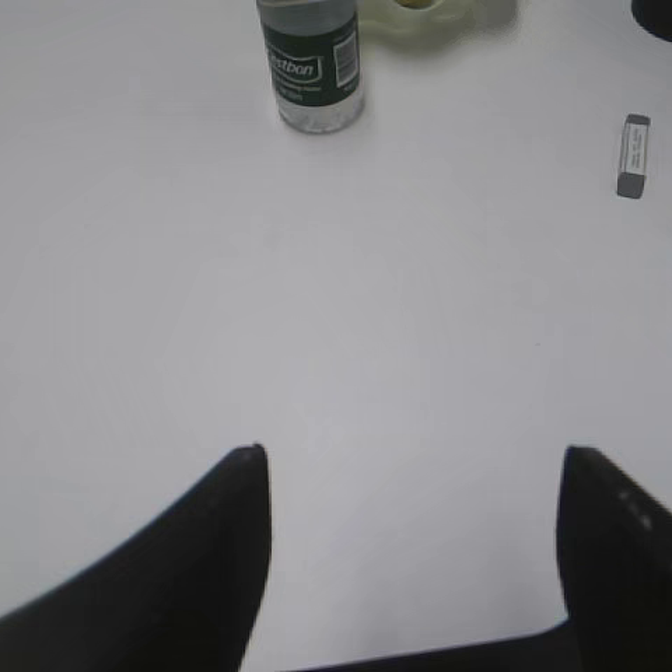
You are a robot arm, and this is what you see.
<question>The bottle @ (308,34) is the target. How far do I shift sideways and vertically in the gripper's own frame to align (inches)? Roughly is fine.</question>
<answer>left 2 inches and up 3 inches</answer>
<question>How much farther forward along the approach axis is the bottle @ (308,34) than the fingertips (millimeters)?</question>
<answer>approx. 329 millimeters</answer>
